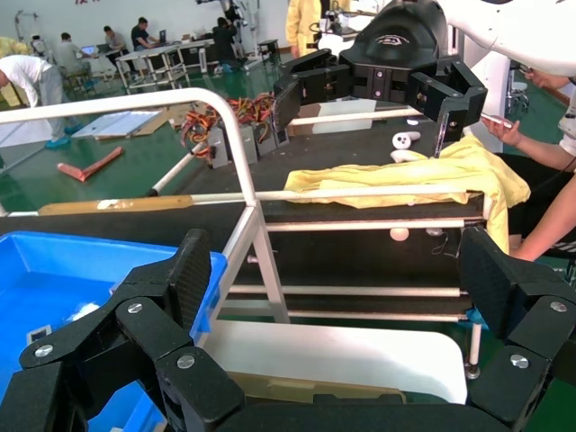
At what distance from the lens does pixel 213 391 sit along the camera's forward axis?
79mm

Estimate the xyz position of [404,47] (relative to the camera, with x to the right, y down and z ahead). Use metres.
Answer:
(0.089, -0.129, 0.296)

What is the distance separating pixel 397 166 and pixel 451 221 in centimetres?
24.0

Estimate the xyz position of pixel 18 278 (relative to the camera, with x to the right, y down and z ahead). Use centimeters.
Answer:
(-41.4, 9.7, 62.1)

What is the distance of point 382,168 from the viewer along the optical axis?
1207 millimetres

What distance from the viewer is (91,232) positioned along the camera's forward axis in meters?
0.808

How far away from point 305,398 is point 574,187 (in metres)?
0.988

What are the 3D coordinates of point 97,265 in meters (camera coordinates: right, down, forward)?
(-0.288, 0.076, 0.609)

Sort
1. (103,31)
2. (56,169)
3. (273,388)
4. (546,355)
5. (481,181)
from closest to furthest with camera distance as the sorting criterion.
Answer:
(546,355) → (273,388) → (481,181) → (56,169) → (103,31)

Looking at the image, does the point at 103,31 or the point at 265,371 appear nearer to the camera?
the point at 265,371

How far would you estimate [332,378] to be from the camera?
0.668m

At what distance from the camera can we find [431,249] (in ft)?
4.943

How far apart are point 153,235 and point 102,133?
4301 mm

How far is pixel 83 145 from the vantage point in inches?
172.85

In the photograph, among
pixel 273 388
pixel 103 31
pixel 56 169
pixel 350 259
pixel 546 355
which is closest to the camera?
pixel 546 355

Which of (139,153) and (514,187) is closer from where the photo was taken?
(514,187)

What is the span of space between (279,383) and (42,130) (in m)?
5.062

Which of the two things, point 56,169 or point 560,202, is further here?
point 56,169

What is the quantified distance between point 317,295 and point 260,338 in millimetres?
733

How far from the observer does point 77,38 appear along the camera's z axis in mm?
5775

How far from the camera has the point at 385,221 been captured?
110.9cm

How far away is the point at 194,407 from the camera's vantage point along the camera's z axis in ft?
0.248

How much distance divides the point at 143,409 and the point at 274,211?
88.1 centimetres
